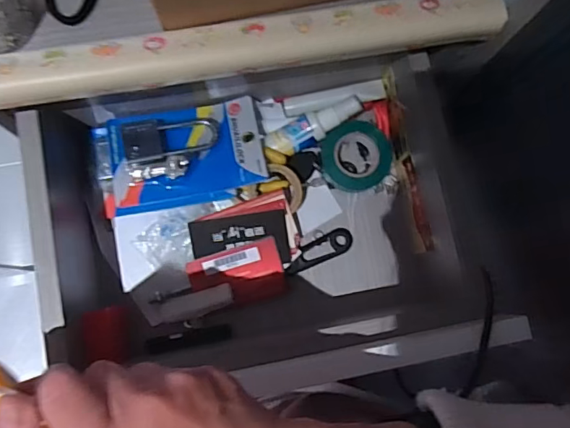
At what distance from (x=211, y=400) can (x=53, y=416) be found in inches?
2.72

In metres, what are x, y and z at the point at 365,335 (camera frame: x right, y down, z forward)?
(0.061, 0.093, 0.377)

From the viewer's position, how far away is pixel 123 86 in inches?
13.78

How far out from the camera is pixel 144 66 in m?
0.34

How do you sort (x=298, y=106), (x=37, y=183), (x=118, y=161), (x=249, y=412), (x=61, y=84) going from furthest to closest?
(x=298, y=106) > (x=118, y=161) > (x=37, y=183) > (x=61, y=84) > (x=249, y=412)

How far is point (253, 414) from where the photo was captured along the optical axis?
0.24 m

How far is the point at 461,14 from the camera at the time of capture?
0.35 metres

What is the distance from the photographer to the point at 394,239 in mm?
492

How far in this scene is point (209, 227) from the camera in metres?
0.45

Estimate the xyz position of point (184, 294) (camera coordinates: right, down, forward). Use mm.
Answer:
(-93, 75, 457)

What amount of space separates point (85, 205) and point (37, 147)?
9.9 centimetres

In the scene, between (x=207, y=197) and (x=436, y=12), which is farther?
(x=207, y=197)

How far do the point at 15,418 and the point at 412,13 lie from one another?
34.2cm

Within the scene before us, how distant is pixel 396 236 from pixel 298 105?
16.3 centimetres

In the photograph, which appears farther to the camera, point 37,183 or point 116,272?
point 116,272

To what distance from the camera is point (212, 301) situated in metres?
0.45

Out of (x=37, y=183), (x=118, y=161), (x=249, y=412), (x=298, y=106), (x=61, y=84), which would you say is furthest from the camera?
(x=298, y=106)

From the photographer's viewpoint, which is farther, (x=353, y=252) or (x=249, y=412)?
(x=353, y=252)

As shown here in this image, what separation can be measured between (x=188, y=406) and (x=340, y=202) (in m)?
0.30

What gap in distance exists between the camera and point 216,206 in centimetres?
46.6

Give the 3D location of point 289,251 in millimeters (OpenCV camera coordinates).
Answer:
(4, 36, 467)

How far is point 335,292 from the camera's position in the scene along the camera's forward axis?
1.576ft

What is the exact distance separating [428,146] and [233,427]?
0.922ft
